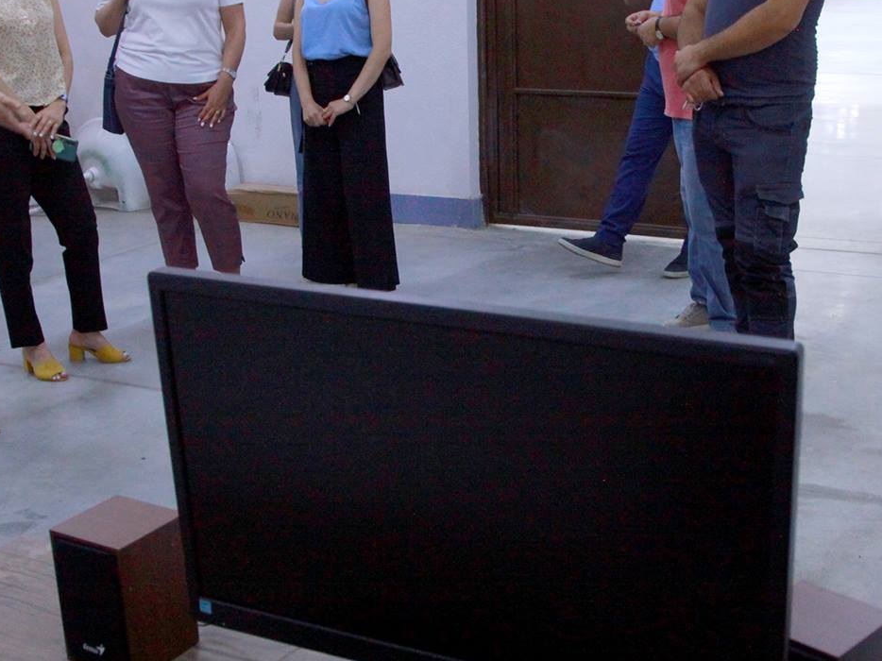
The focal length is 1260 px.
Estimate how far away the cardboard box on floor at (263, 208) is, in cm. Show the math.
Endpoints: (230, 198), (298, 205)
Real size ≈ 31.2 cm
Apparent size = √((298 - 230)² + (205 - 198)²) = 68 px
Depth = focal length · real size / apparent size = 1260 · 31.2 / 68 = 578.1 cm
